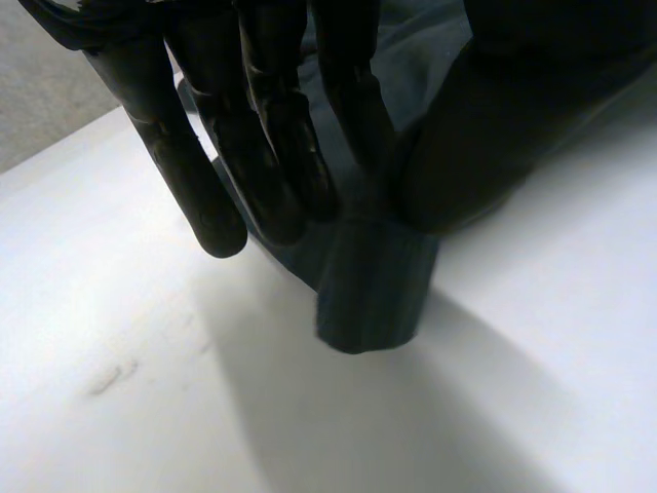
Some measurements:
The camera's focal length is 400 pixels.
What's the depth of the spot at pixel column 497, row 392 in this frame in millimeters?
Answer: 131
What distance is the spot at pixel column 457, row 255 from the camera at in millimeters?
Answer: 172
Work out which of the spot at pixel column 43, row 138 and the spot at pixel column 383, row 402 is closer to the camera.
Answer: spot at pixel column 383, row 402
